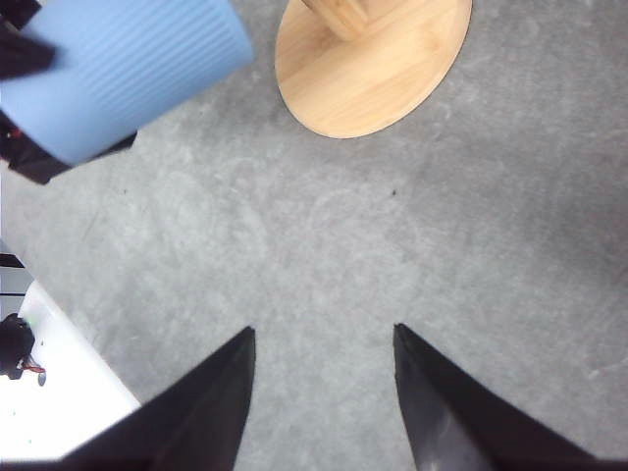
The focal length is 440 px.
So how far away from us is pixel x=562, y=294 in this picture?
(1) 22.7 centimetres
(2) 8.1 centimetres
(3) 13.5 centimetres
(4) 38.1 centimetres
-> (1)
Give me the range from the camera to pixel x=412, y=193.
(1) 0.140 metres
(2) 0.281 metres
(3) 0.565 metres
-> (2)
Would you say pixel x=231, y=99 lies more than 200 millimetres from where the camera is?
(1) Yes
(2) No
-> (1)
